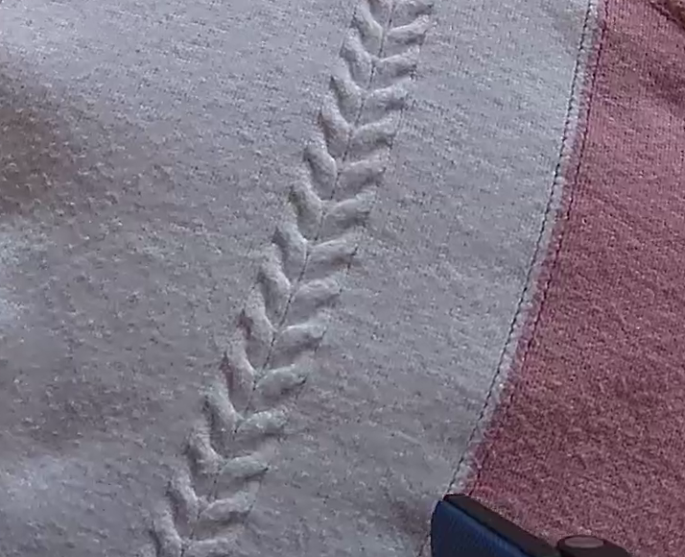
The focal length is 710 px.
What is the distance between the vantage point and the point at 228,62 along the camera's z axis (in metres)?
0.18

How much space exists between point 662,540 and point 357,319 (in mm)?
98

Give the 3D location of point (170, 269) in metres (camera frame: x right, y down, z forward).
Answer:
(-0.042, -0.002, 0.170)

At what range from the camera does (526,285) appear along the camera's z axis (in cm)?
17.5

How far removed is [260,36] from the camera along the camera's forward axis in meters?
0.18

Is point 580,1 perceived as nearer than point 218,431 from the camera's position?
No

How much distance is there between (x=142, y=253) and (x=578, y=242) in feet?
0.36

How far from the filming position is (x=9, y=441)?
162 mm

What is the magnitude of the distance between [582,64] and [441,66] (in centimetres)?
4.3

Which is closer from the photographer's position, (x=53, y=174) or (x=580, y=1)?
(x=53, y=174)

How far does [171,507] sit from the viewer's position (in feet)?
0.53

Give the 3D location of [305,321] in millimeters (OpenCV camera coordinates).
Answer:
(-9, 10, 170)

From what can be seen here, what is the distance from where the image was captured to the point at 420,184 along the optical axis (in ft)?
0.59

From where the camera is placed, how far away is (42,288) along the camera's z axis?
0.550 feet

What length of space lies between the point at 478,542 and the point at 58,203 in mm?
128

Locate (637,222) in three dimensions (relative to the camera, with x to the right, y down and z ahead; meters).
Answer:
(0.080, -0.016, 0.181)

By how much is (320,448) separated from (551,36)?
0.13m

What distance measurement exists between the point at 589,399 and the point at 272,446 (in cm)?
7.9

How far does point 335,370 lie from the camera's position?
16.8 cm

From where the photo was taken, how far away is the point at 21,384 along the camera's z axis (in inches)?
6.46

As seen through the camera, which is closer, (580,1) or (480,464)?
(480,464)
